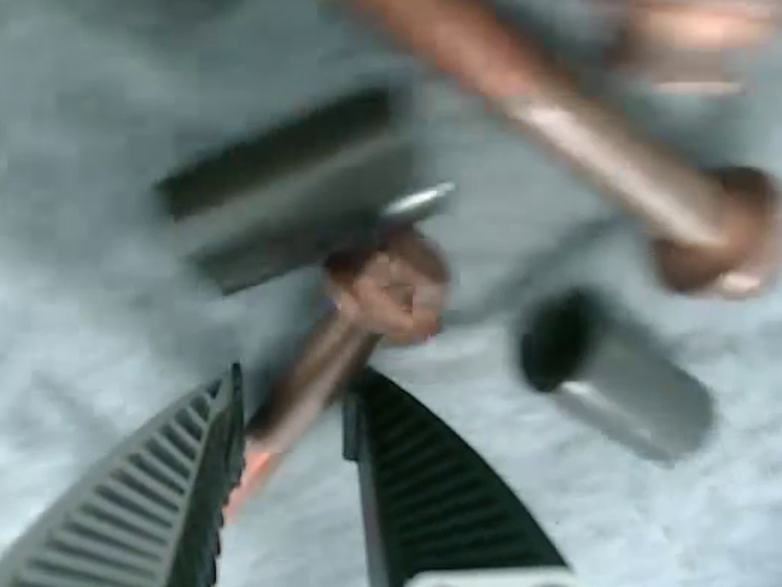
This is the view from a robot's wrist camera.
- What gripper opening do I need for the grey-black sleeve at pixel (606,376)?
- 2.0 centimetres
- Who's farther from the camera here, the dark sleeve at pixel (286,198) or the grey-black sleeve at pixel (606,376)?
- the grey-black sleeve
- If you measured the grey-black sleeve at pixel (606,376) with a tape, what would you get along its longest side?
- 4.3 centimetres
